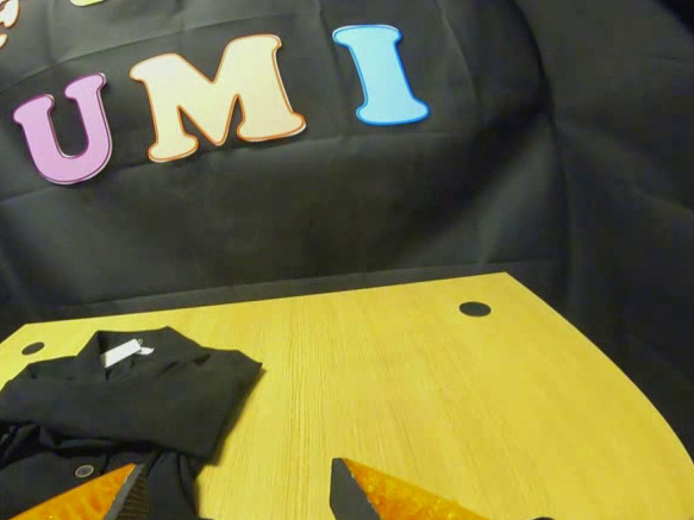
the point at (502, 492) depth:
25.6 cm.
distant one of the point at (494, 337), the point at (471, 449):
The point at (494, 337).
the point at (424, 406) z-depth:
38.1 cm.
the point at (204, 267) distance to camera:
86.8 cm.
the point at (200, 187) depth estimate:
81.8 cm.
